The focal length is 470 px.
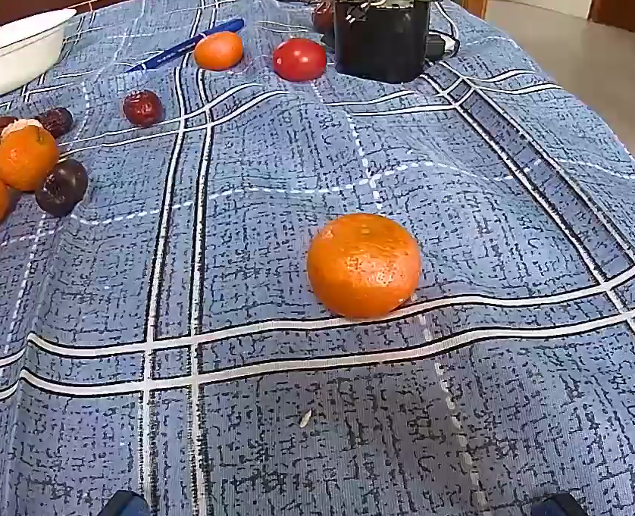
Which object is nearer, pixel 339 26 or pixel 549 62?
pixel 339 26

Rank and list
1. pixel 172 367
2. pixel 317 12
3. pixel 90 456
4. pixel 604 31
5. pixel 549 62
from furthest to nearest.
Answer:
pixel 604 31
pixel 549 62
pixel 317 12
pixel 172 367
pixel 90 456

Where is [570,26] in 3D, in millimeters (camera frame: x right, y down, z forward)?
(2079, -2140, 3241)

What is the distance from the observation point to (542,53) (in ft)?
8.374

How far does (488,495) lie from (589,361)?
52 millimetres

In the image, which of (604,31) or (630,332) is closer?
(630,332)

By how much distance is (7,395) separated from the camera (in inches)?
5.07

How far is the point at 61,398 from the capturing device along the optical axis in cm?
12.8

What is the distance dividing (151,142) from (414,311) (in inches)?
6.74

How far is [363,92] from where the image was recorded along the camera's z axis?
259 millimetres

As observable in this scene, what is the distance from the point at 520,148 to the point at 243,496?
0.609ft

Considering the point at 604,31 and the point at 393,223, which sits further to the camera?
the point at 604,31

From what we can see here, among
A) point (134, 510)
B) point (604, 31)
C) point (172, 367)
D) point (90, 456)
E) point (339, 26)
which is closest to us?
point (134, 510)

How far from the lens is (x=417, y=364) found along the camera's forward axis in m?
0.129

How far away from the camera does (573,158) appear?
0.192m

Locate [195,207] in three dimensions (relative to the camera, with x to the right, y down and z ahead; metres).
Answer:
(-0.050, -0.022, 0.189)

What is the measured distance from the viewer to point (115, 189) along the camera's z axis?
207 mm

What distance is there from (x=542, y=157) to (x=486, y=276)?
7.8 cm

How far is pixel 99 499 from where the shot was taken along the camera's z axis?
0.346ft

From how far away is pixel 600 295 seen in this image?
0.138 m

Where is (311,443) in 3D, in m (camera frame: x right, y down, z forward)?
(-0.002, 0.048, 0.115)

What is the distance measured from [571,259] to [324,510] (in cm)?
12.2

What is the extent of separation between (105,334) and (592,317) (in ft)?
0.531
